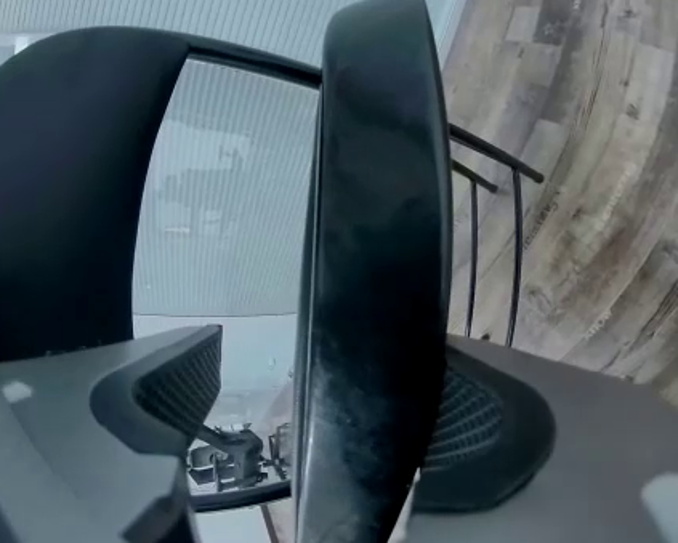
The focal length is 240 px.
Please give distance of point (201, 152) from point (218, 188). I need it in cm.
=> 14.0 cm
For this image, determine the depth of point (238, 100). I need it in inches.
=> 22.3 in
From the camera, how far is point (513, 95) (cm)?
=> 52.3 cm
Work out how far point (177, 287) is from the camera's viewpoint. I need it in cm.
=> 97.2 cm
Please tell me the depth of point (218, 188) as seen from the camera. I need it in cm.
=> 74.2 cm
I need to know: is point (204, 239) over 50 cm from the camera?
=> Yes
